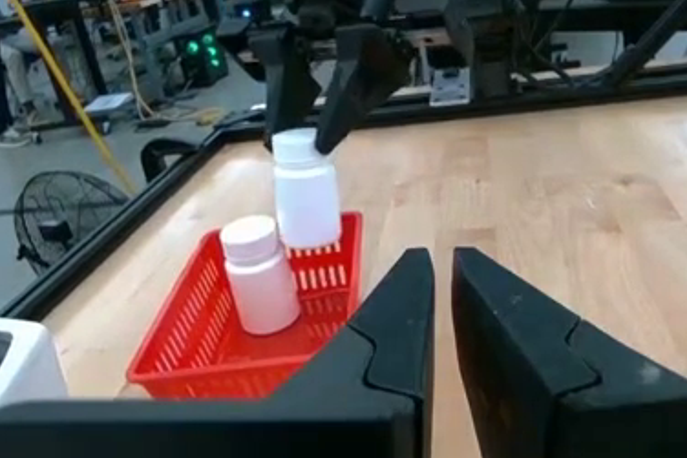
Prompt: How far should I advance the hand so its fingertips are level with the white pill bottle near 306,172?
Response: Roughly 23.9 centimeters.

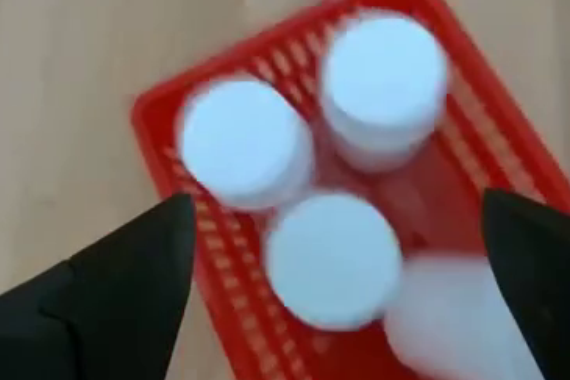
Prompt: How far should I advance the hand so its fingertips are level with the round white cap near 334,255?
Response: Roughly 1.6 centimeters.

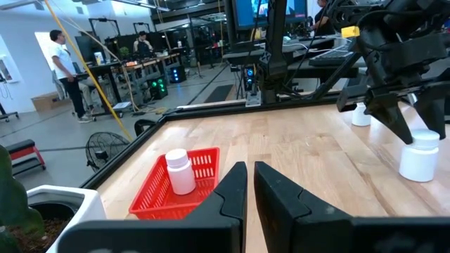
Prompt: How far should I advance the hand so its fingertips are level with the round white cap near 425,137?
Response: Roughly 19.2 centimeters.

